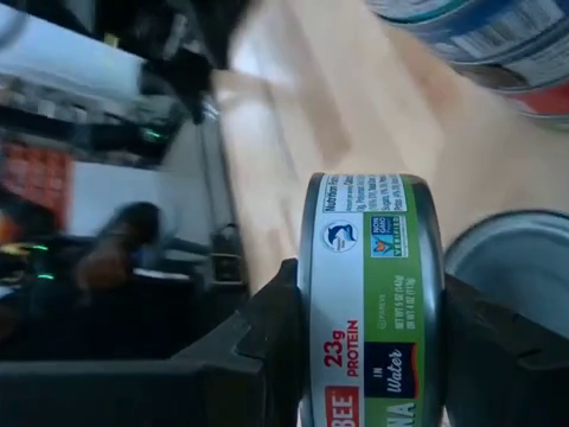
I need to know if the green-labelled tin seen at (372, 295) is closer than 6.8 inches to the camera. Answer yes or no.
Yes.

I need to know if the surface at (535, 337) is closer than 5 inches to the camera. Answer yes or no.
Yes.

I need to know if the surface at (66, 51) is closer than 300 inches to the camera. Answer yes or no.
Yes.

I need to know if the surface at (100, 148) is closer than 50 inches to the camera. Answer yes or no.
Yes.

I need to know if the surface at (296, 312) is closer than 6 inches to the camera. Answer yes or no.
Yes.

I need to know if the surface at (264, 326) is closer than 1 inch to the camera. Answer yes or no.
No.

